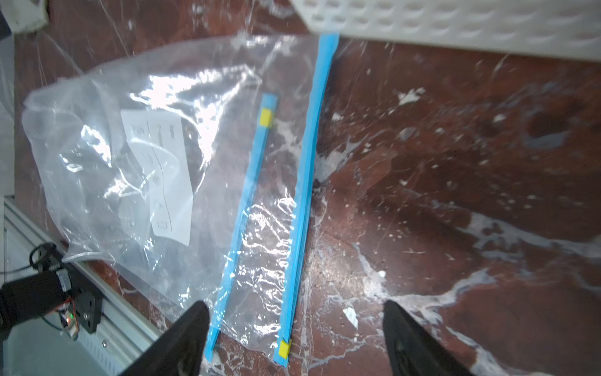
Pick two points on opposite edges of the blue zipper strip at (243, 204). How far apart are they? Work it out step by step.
Actual size ≈ 27.7 cm
Opposite edges: (206, 359), (270, 94)
Size in the image = √((270 - 206)² + (359 - 94)²) = 273 px
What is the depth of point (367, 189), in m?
0.160
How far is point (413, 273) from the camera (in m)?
0.151
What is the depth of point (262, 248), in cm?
20.2
